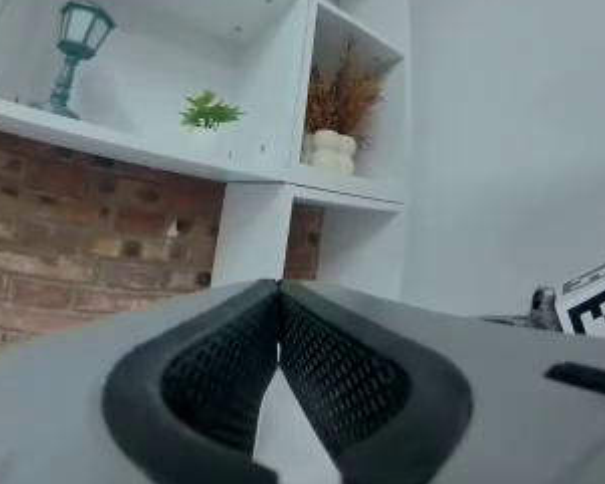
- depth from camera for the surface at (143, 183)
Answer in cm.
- It's roughly 59cm from the lens.
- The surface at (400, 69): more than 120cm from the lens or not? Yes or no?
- no
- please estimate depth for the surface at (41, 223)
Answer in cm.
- Estimated at 48cm.
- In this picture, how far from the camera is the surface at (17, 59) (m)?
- Close to 0.26m.
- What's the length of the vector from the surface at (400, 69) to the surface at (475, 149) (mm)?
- Around 280mm, point to point.
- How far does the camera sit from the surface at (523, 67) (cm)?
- 56cm, roughly.
